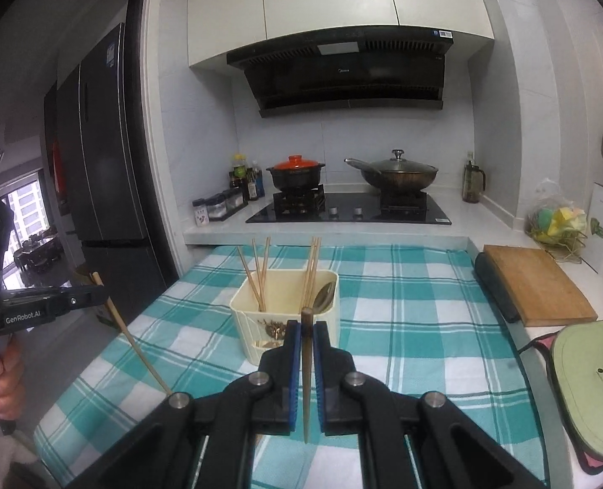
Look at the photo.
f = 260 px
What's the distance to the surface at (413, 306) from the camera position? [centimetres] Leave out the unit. 50.5
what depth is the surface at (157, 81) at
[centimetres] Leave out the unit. 71.2
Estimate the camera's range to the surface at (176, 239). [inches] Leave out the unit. 36.6
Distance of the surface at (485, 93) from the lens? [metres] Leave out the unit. 0.754
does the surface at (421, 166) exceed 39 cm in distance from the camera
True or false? True.
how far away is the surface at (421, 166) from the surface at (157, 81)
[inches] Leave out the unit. 41.4
